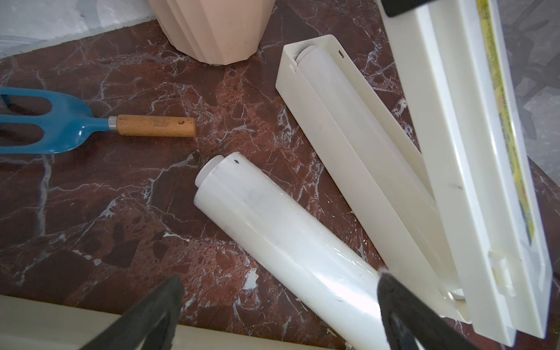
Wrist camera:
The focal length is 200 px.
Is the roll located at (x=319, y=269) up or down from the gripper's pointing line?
Move down.
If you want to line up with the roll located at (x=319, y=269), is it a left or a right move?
Should be right.
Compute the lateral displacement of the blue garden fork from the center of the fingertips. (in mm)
My estimate is 218 mm left.
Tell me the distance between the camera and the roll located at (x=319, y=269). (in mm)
Approximately 175 mm.
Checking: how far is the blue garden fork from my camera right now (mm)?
Maybe 203 mm.
